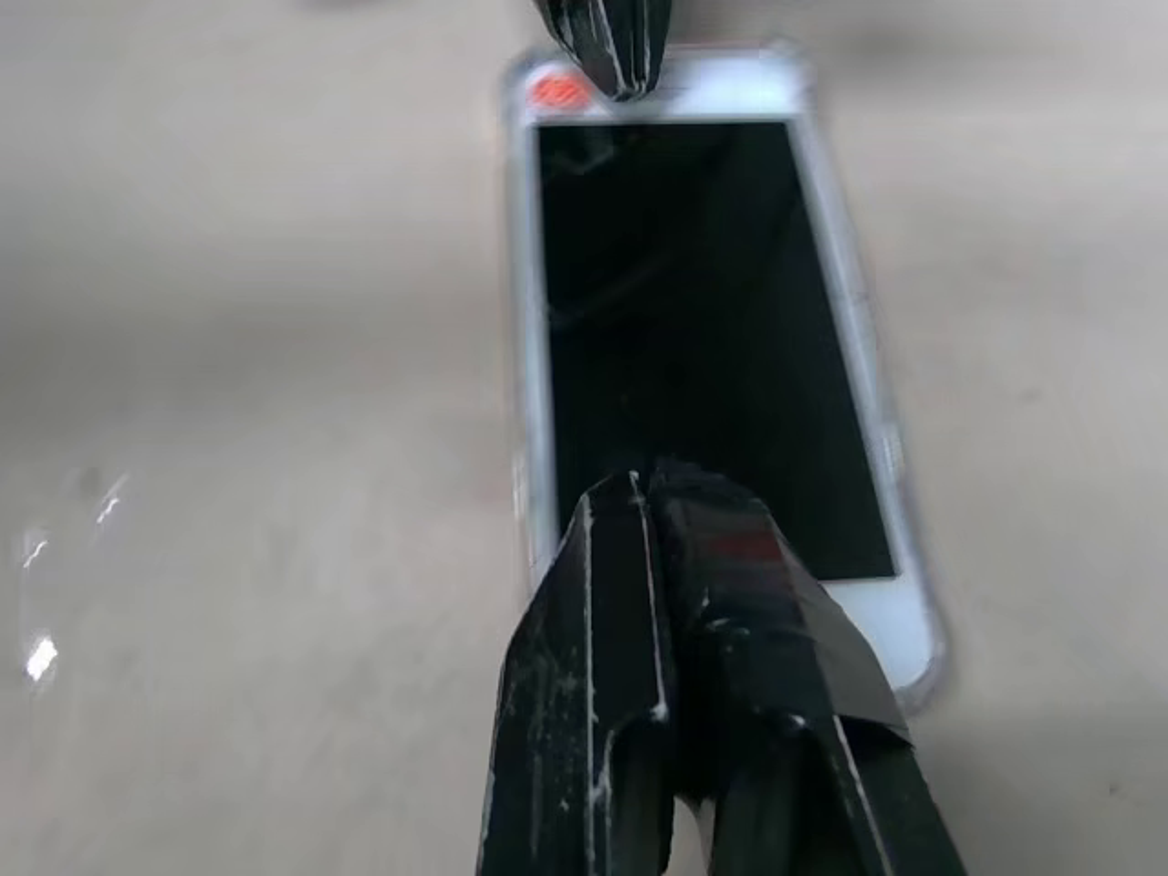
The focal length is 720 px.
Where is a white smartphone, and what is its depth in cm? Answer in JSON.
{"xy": [696, 327], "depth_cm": 11.6}
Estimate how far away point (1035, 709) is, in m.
0.100
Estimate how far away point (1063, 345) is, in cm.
11.8
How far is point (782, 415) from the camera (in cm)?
11.3
